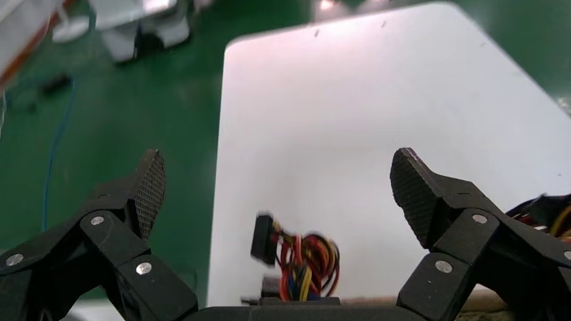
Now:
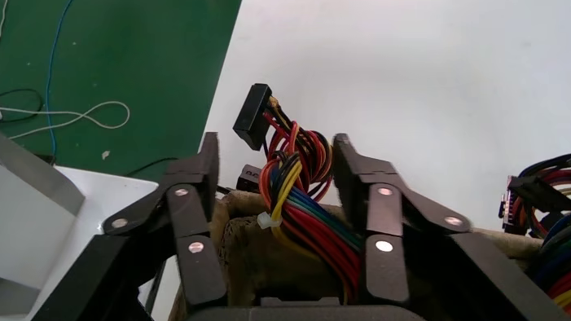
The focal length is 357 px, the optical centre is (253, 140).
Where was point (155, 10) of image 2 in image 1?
[138, 128]
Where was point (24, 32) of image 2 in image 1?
[16, 176]
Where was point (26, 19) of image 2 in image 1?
[17, 163]
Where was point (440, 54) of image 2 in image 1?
[404, 119]
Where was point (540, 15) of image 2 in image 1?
[476, 68]
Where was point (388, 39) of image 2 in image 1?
[357, 116]
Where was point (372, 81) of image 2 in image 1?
[353, 156]
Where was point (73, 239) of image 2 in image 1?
out of view
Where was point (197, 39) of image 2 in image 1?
[183, 146]
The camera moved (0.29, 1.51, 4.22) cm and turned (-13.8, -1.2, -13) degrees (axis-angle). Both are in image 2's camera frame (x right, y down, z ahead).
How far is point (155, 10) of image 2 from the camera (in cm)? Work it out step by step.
In image 1: (138, 128)
Lens distortion: small
Without the rotation = (138, 128) rotated by (13.8, 1.2, 13) degrees = (157, 14)
Shift in y = 14 − 10 = 4 px, too small to triangulate
Depth by eye ≈ 201.4 cm
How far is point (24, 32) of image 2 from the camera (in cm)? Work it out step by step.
In image 1: (16, 176)
Lens distortion: small
Without the rotation = (16, 176) rotated by (13.8, 1.2, 13) degrees = (29, 36)
Shift in x = 29 − 24 = 5 px, too small to triangulate
Depth by eye ≈ 206.9 cm
